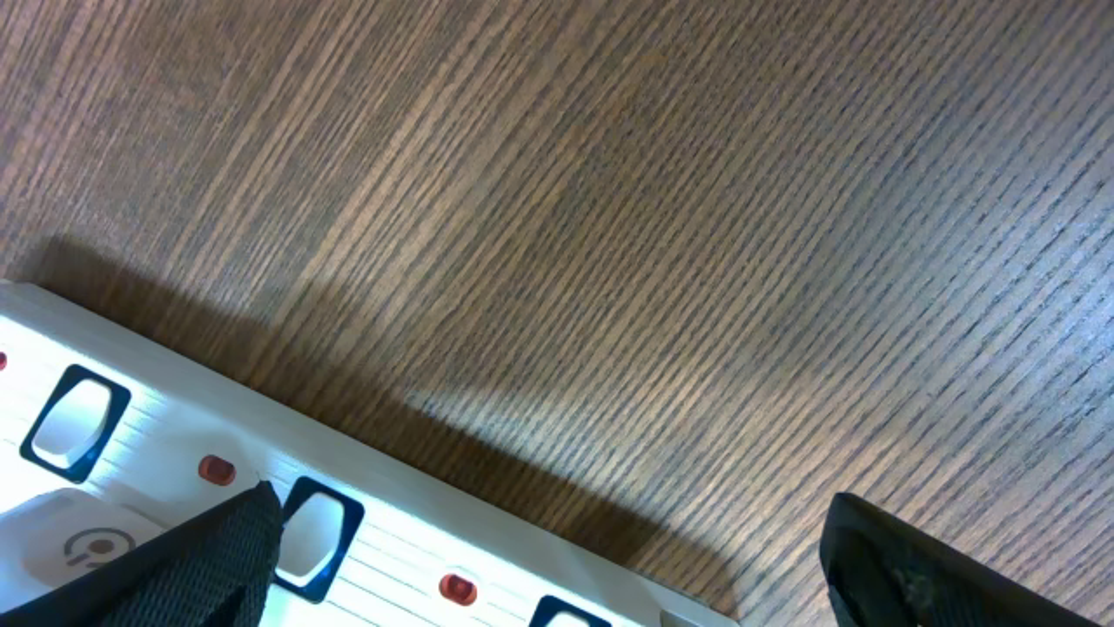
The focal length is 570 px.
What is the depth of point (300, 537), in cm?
11.2
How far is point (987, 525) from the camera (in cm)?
11.8
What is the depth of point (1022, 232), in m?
0.110
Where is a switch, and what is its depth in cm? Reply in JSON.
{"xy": [310, 533], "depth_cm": 11.2}
